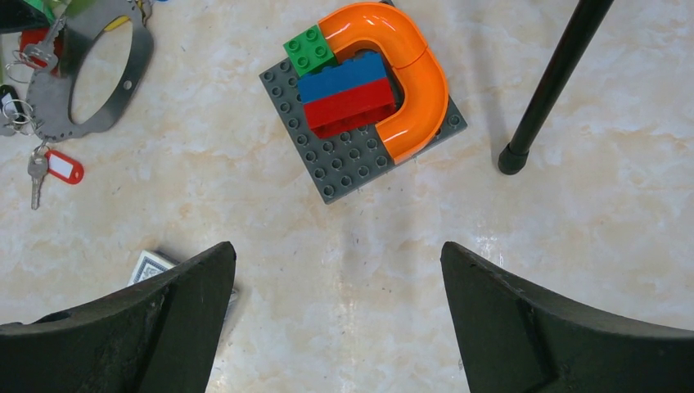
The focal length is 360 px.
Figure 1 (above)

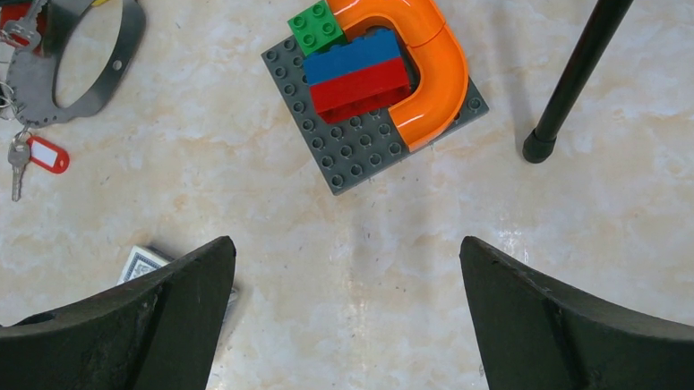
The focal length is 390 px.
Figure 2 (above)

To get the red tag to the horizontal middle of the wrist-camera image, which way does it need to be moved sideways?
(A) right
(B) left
(A) right
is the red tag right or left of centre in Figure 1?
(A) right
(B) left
(B) left
